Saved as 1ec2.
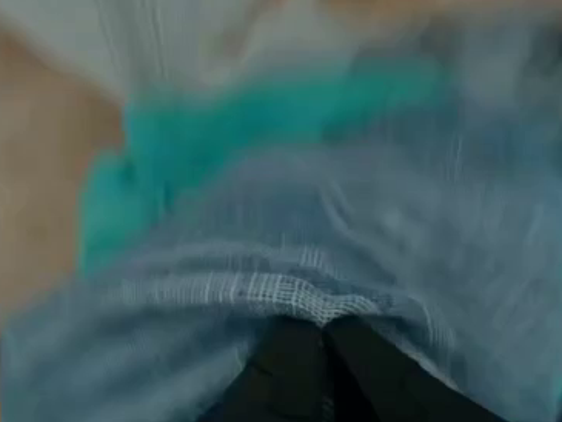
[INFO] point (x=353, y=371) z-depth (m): 0.07
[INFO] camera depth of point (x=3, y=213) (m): 0.36
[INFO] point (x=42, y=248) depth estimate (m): 0.36
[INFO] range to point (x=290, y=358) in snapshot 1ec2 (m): 0.08
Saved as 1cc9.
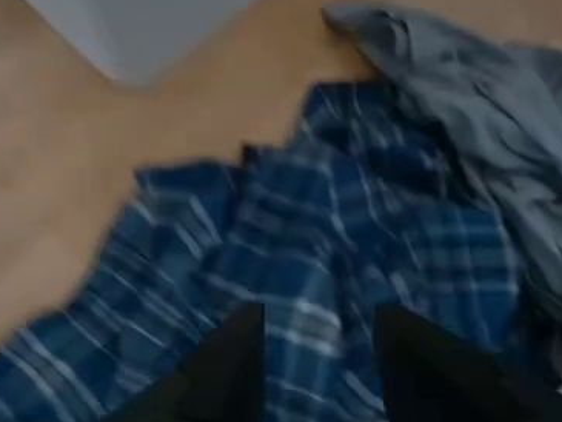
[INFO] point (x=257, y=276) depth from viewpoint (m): 0.30
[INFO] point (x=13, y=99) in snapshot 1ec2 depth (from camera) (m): 0.38
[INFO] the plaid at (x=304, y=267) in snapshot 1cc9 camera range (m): 0.28
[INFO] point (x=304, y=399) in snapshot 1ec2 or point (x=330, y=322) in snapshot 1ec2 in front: point (x=304, y=399) in snapshot 1ec2
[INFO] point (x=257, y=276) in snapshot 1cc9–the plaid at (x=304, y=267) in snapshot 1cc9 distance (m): 0.03
